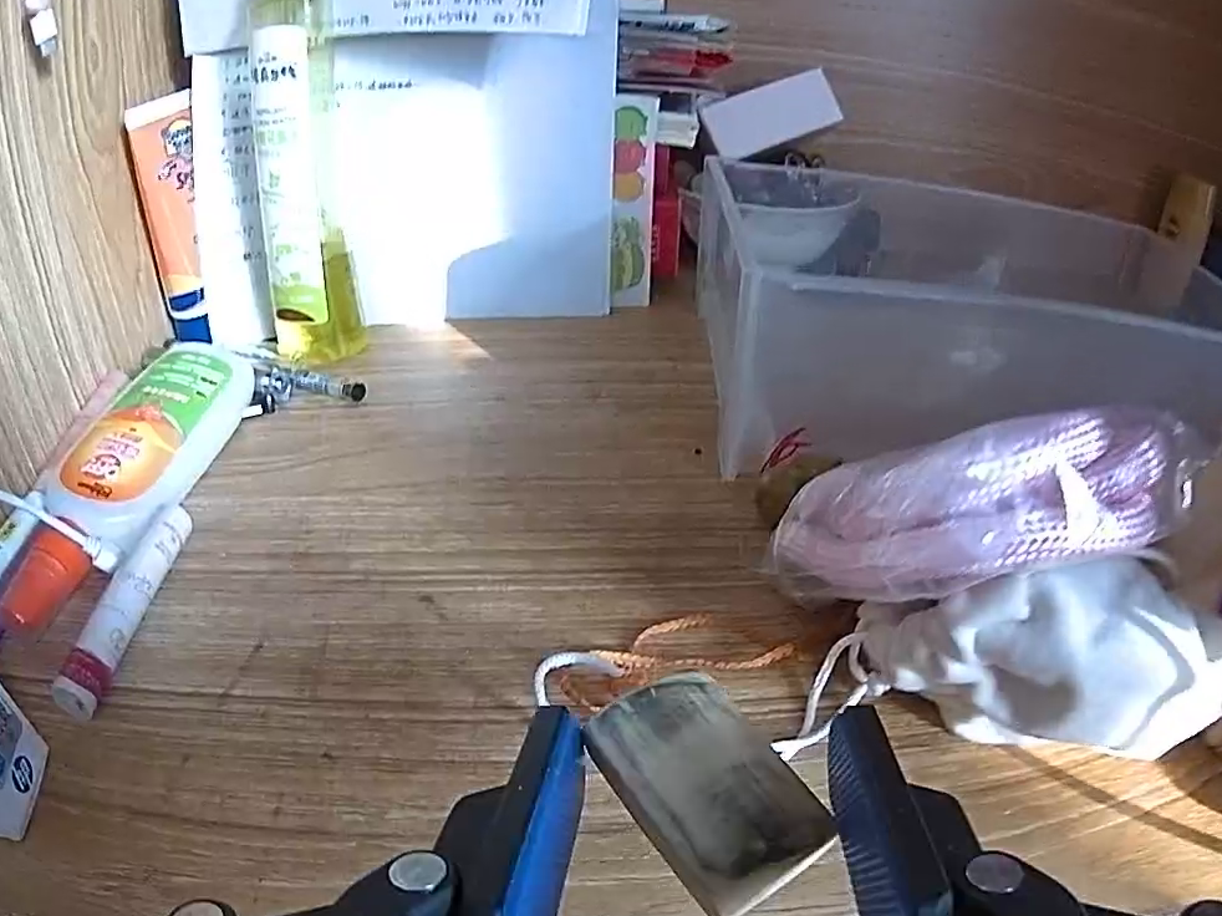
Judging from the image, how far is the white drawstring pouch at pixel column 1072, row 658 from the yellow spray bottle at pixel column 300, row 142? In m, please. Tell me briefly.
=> About 0.329 metres apart.
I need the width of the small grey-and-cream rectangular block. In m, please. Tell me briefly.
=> 0.024 metres, roughly.
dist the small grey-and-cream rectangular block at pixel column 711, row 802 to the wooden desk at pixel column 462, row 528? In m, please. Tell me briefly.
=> Best guess: 0.156 metres.
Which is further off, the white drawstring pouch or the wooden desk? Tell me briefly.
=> The wooden desk sits farther back.
